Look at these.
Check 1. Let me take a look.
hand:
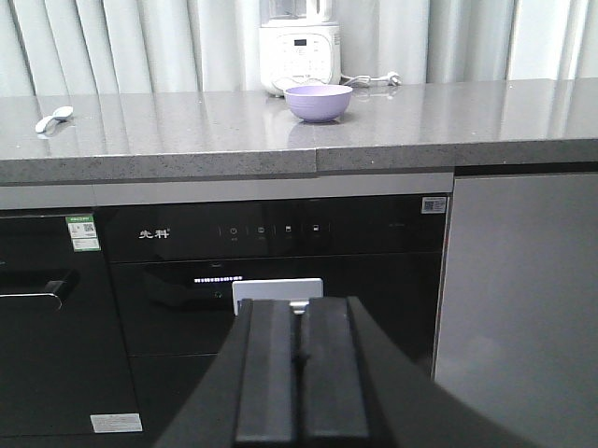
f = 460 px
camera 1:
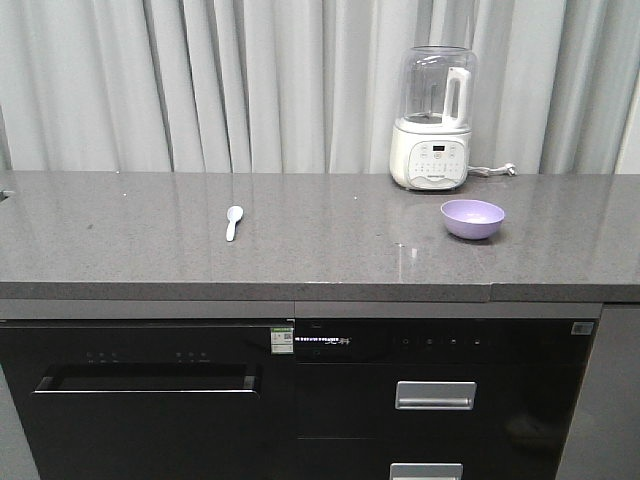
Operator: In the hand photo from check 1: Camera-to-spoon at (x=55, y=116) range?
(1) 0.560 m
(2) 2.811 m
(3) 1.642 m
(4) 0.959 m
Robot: 4
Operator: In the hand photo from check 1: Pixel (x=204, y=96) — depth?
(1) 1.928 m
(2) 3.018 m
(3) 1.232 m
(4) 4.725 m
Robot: 3
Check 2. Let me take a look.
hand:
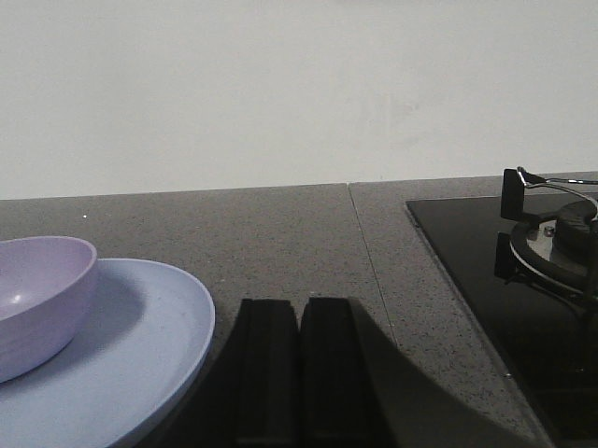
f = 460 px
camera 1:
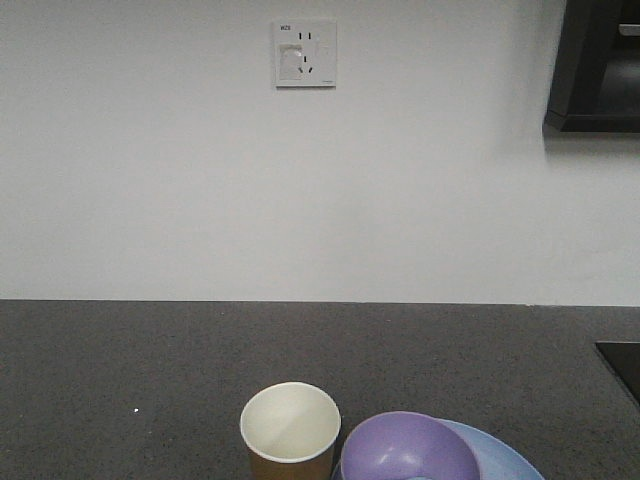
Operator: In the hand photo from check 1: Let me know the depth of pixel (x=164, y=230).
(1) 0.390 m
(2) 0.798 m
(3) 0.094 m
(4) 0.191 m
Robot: 2
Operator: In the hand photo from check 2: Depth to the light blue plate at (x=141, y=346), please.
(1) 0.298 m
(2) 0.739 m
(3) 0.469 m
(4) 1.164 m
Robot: 1
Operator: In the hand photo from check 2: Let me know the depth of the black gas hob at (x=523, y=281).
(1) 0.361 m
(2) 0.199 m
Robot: 1
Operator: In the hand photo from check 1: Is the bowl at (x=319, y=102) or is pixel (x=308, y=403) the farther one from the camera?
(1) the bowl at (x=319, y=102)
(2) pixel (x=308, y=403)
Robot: 1
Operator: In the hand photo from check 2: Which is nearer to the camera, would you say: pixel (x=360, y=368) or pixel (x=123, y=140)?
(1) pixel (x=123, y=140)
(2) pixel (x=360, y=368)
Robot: 2
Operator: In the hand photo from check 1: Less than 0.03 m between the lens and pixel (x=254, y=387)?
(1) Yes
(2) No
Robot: 2
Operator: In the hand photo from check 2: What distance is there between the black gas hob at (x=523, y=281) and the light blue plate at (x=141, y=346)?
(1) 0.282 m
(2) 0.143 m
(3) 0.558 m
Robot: 1
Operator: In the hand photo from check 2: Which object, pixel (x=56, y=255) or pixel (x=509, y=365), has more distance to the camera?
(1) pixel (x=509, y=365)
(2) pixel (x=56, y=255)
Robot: 2
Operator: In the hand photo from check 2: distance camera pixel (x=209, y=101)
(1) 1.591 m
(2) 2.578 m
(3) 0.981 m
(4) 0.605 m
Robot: 4
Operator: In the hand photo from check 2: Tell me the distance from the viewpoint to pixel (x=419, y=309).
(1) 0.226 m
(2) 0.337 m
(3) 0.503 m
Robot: 2
